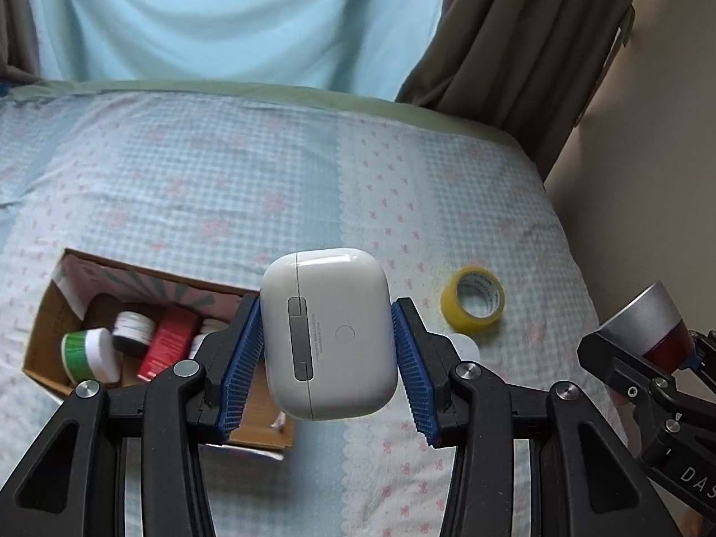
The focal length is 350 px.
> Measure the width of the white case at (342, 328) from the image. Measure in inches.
1.6 in
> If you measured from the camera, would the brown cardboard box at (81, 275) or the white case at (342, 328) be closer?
The white case
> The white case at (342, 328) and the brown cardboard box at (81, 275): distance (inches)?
16.7 in
